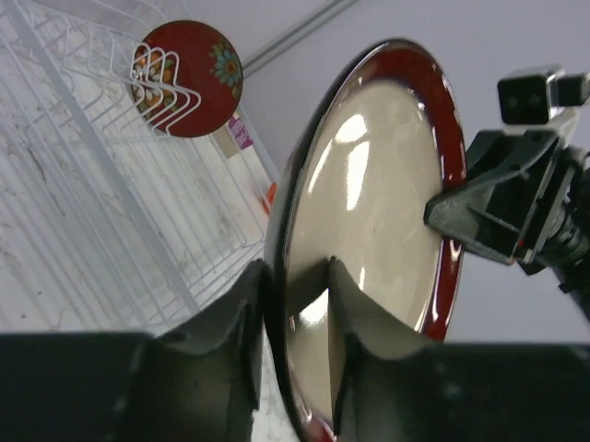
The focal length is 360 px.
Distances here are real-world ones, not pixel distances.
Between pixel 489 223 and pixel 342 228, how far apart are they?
0.478 feet

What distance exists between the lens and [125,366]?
3.5 cm

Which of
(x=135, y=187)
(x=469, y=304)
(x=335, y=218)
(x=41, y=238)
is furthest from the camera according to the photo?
(x=469, y=304)

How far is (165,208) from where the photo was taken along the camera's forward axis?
0.48m

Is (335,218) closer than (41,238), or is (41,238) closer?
(335,218)

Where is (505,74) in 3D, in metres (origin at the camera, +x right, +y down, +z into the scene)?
(0.410, -0.296, 0.713)

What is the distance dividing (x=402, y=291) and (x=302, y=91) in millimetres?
708

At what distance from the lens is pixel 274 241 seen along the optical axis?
0.11m

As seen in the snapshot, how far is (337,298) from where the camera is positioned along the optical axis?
0.10m

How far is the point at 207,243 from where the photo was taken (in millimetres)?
524

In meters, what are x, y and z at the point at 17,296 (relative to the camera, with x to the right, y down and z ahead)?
(-0.223, 0.058, 0.281)

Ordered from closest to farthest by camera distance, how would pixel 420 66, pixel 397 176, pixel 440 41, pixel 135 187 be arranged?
pixel 420 66 < pixel 397 176 < pixel 135 187 < pixel 440 41

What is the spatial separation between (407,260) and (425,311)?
0.154 feet

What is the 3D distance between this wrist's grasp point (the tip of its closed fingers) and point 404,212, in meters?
0.09

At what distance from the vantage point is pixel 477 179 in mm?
251

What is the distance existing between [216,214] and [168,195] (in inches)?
3.90

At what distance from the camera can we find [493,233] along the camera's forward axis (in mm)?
258

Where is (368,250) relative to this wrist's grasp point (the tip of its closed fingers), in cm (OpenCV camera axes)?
(3.7, -0.4, 3.7)

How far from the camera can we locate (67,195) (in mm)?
358

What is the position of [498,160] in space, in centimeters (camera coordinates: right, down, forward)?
(15.4, -4.8, 27.8)

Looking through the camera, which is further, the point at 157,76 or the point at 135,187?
the point at 157,76

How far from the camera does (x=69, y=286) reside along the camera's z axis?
320mm

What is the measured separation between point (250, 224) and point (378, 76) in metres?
0.52

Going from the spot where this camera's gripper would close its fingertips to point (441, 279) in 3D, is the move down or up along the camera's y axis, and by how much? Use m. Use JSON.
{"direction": "down", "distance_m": 0.022}

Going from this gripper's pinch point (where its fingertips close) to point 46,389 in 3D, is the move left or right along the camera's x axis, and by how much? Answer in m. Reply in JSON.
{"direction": "left", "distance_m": 0.021}

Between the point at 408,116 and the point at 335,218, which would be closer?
the point at 335,218

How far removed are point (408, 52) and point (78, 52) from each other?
469 millimetres
